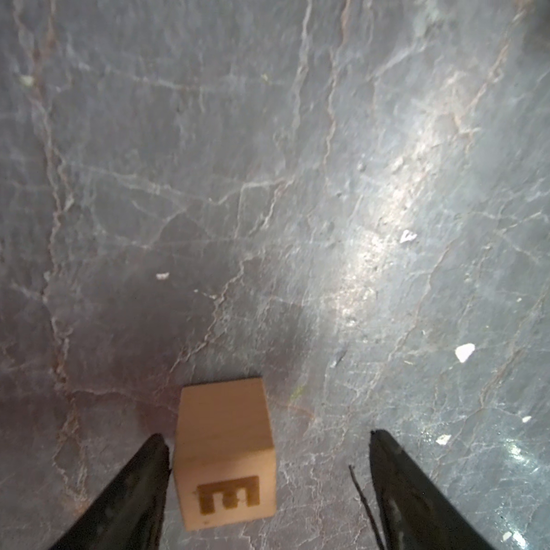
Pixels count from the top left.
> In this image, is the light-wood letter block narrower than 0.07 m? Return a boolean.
true
